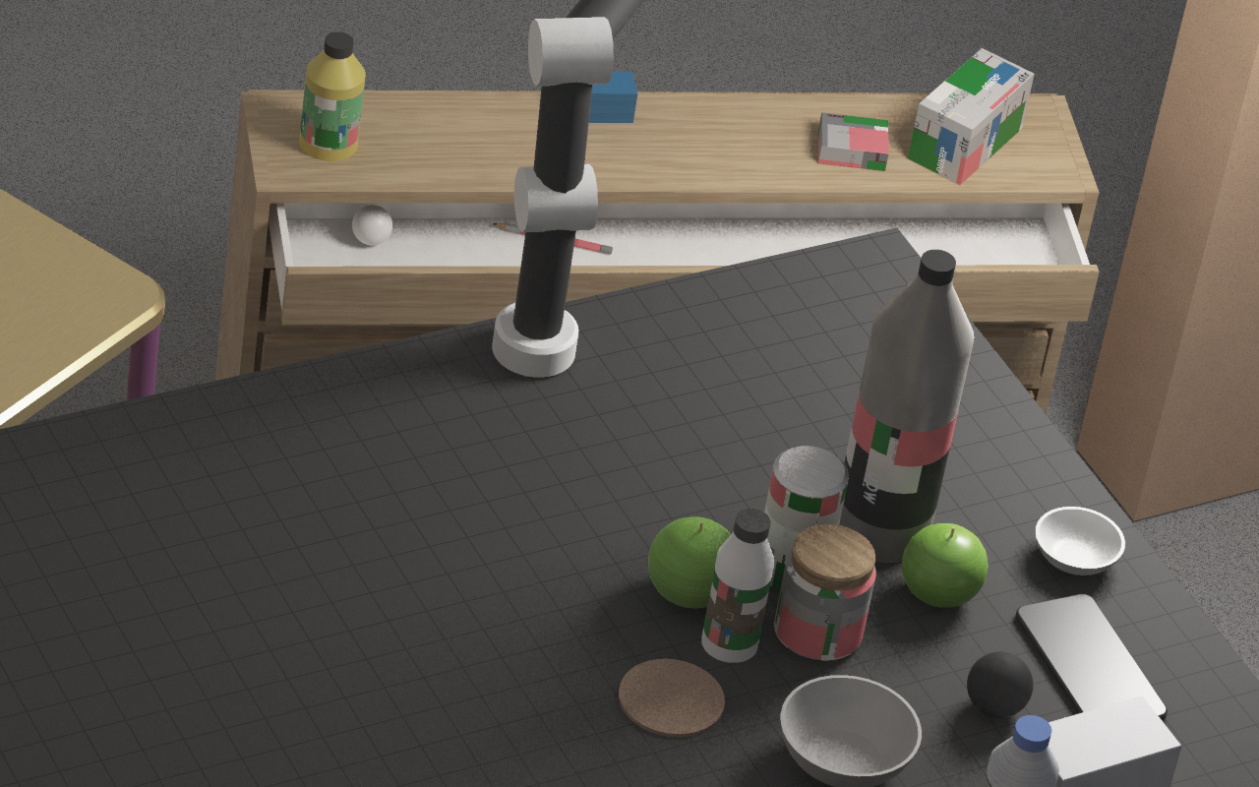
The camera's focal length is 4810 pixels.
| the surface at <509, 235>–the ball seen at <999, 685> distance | 1.21 m |
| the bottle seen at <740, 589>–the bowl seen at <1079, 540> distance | 0.38 m |
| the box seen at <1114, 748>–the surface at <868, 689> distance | 0.22 m |
